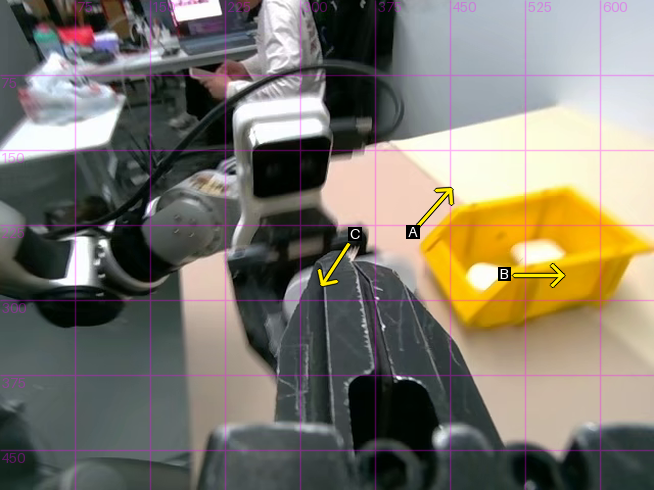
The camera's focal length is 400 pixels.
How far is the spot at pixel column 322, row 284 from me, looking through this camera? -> Approx. 7.6 centimeters.
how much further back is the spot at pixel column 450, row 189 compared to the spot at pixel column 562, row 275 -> Approx. 24.0 centimeters.
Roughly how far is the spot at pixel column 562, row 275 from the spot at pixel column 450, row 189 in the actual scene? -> Approx. 26.2 centimeters.
